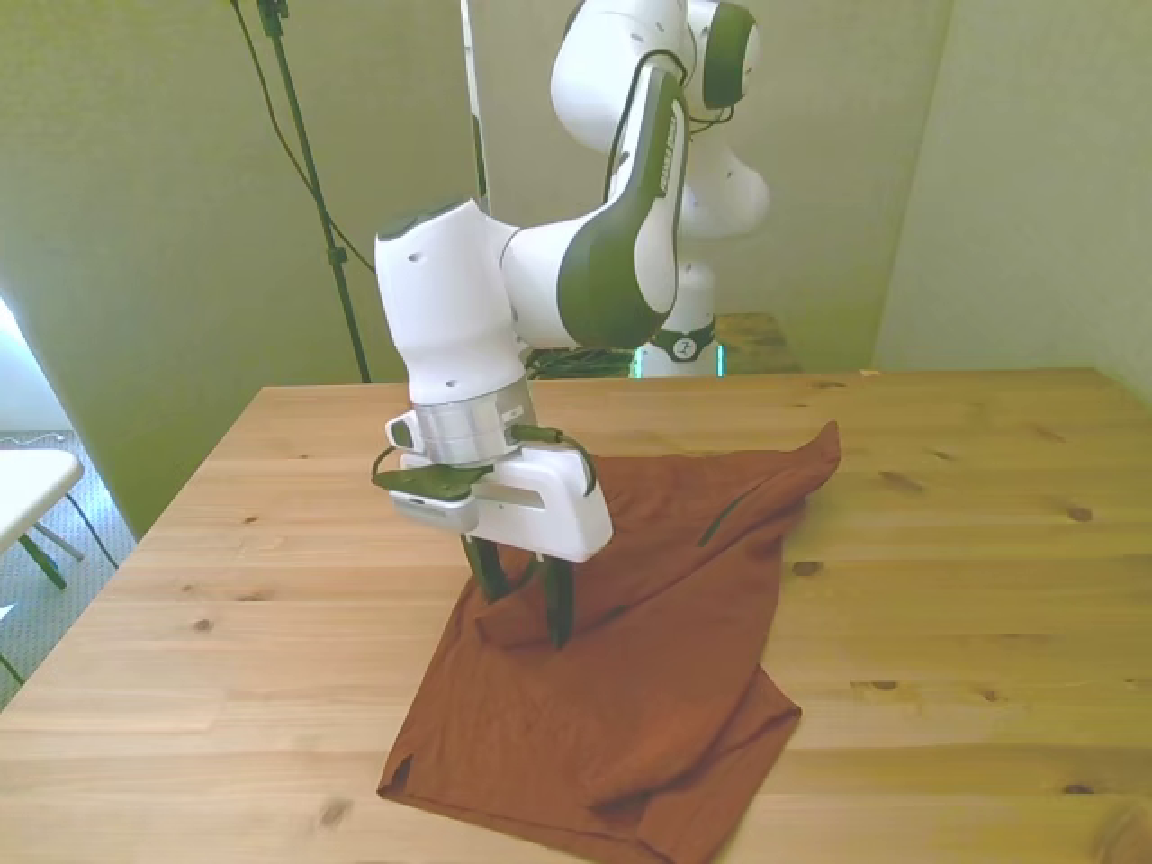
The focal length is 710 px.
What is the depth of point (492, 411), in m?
0.499
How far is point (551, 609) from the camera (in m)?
0.553
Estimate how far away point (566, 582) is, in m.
0.556
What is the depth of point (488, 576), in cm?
60.8
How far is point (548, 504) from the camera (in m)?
0.494
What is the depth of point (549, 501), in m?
0.491
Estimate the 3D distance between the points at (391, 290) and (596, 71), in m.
0.272
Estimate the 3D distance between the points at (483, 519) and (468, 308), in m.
0.171
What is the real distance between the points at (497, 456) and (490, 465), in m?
0.017
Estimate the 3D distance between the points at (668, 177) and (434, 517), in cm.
33.4
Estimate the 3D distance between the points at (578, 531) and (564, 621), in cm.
11.6
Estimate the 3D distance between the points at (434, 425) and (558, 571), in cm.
14.6
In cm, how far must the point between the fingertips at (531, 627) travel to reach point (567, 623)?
4.5
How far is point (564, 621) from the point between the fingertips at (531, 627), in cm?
4.8
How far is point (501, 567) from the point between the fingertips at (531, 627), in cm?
5.7
